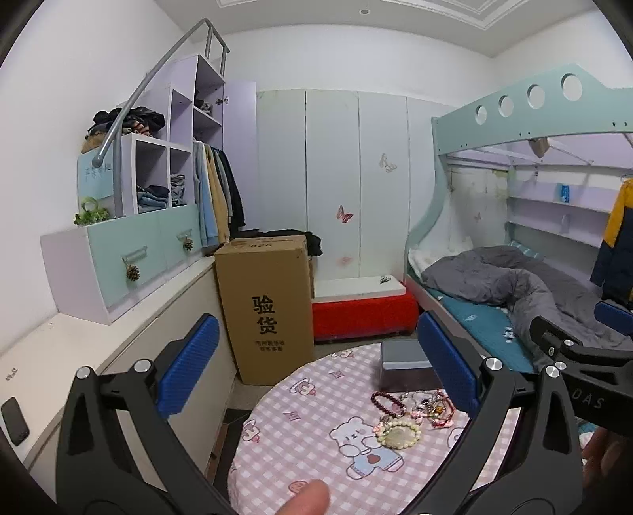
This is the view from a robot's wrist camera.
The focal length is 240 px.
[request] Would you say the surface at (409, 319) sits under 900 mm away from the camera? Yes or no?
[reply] no
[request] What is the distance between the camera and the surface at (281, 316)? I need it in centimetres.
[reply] Somewhere near 117.6 cm.
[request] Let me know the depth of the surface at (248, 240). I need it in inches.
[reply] 52.9 in.
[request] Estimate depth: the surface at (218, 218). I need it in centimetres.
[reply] Looks like 125.3 cm.
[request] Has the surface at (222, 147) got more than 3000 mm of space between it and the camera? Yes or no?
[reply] no
